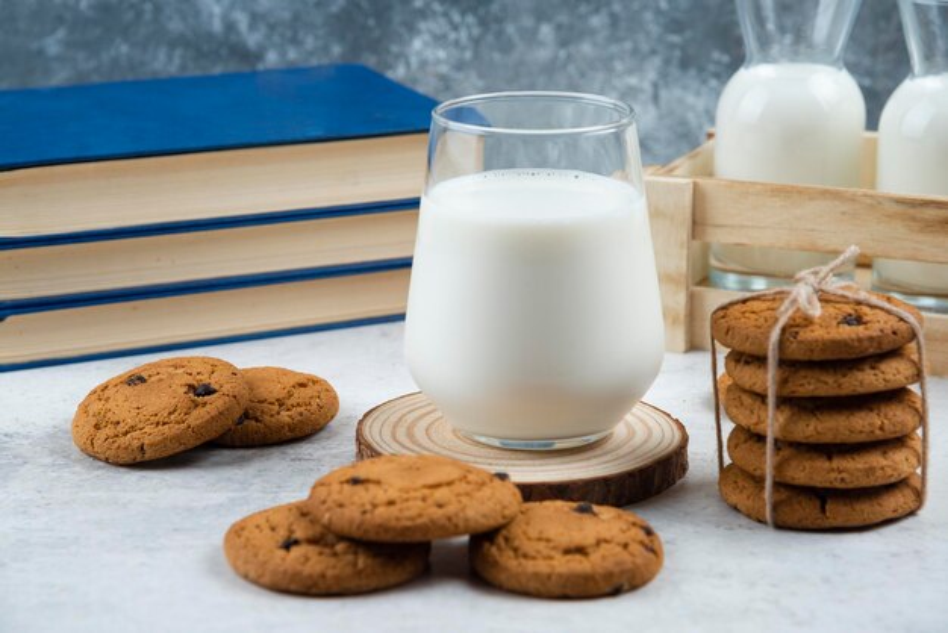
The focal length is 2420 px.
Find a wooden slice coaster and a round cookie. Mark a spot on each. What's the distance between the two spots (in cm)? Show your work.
Wooden slice coaster: at (541, 473), depth ≈ 73.3 cm
Round cookie: at (412, 498), depth ≈ 67.2 cm
Difference in the image plane ≈ 3.8 cm
Depth difference = 73.3 − 67.2 = 6.1 cm
Straight-line distance = √(difference in the image plane² + depth difference²) = √(3.8² + 6.1²) = 7.2 cm
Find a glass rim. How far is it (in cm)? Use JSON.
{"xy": [553, 96], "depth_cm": 76.2}
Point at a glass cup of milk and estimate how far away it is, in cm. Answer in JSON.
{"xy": [533, 271], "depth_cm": 72.4}
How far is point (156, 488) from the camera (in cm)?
76.6
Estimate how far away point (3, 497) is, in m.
0.76
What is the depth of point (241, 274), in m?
0.93
